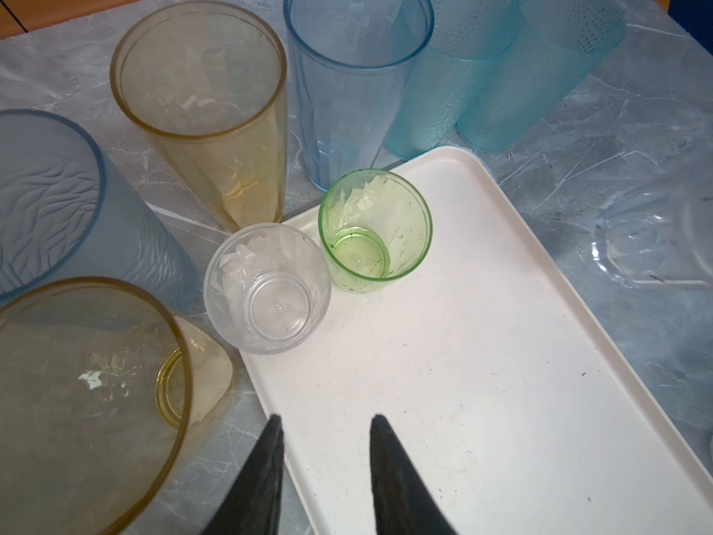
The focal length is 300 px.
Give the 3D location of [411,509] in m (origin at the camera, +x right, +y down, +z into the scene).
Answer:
(0.011, 0.045, 0.062)

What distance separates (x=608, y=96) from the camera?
14.77 inches

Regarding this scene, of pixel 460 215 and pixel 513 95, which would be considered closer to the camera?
pixel 513 95

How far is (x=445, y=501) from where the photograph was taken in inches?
8.94

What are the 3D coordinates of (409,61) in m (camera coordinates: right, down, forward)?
(0.027, -0.100, 0.157)

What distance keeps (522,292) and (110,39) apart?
488 mm

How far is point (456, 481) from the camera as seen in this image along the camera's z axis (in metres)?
0.232

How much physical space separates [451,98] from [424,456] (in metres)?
0.251

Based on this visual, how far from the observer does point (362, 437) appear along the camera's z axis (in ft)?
0.751

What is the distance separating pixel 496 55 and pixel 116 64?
0.723ft

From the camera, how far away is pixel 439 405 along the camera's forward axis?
0.804 ft

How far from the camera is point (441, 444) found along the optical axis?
0.237m

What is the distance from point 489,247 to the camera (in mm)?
291

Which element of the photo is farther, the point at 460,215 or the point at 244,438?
the point at 460,215

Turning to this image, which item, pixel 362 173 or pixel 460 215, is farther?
pixel 460 215

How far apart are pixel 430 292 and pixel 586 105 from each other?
0.957 ft

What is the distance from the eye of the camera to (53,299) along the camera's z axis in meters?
0.102
